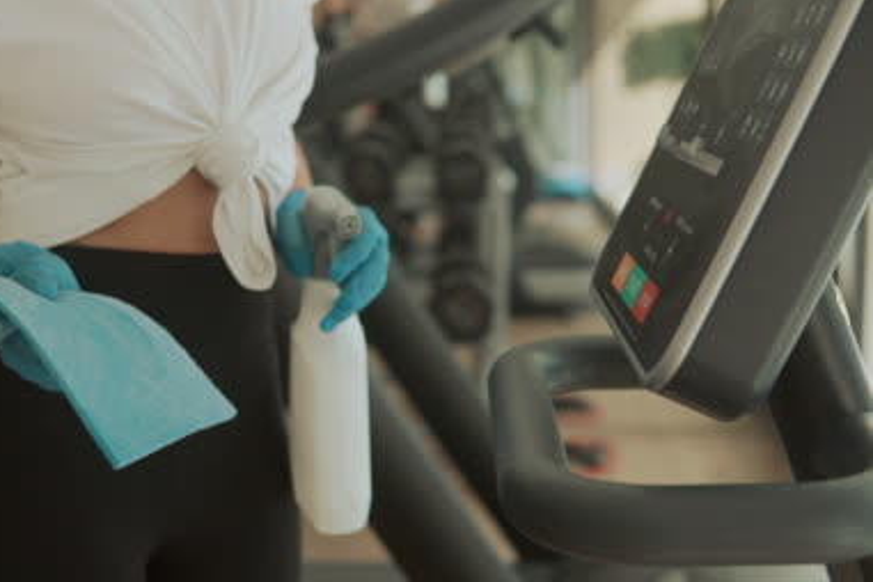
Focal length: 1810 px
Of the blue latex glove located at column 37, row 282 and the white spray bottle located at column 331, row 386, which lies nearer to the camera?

the blue latex glove

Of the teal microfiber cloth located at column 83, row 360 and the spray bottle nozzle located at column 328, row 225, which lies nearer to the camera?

the teal microfiber cloth

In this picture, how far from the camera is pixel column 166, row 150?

140 centimetres

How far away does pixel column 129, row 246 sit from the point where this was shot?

141 centimetres

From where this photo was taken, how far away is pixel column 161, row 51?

137 centimetres

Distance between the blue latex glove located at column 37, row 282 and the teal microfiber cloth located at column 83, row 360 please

9 centimetres

